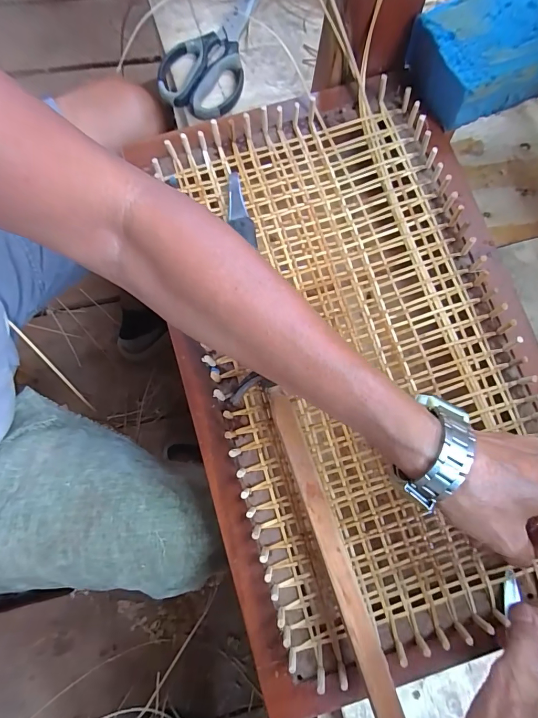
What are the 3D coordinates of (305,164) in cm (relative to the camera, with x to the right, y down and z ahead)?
(3.7, -18.0, 36.2)

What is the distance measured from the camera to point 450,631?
25.4 centimetres

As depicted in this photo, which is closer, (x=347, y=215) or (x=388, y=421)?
(x=388, y=421)

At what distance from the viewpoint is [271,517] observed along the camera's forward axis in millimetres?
287

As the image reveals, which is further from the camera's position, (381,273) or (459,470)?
(381,273)

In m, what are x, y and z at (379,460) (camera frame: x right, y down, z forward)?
(0.091, 0.083, 0.291)

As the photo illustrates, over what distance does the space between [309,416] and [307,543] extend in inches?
3.87

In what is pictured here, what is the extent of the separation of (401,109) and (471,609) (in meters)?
0.444

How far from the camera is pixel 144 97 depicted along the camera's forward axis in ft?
1.551

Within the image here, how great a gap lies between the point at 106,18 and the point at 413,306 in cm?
146.7

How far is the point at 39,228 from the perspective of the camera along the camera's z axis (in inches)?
8.83

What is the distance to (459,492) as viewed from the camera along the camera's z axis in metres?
0.193

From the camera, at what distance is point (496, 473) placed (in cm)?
19.5

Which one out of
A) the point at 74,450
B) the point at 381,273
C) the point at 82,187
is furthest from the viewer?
the point at 74,450

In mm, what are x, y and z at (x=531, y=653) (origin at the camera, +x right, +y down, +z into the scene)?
(165, 184, 208)

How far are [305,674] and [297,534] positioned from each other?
0.319ft

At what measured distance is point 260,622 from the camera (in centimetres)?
26.7

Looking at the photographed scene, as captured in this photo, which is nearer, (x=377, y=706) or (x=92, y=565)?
(x=377, y=706)

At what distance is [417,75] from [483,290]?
0.228 metres

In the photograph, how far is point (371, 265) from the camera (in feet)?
1.087

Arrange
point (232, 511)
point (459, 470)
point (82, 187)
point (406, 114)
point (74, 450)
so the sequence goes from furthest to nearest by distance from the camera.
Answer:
point (74, 450)
point (406, 114)
point (232, 511)
point (82, 187)
point (459, 470)

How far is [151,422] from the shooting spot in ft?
2.857

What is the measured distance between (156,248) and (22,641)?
91.2 centimetres
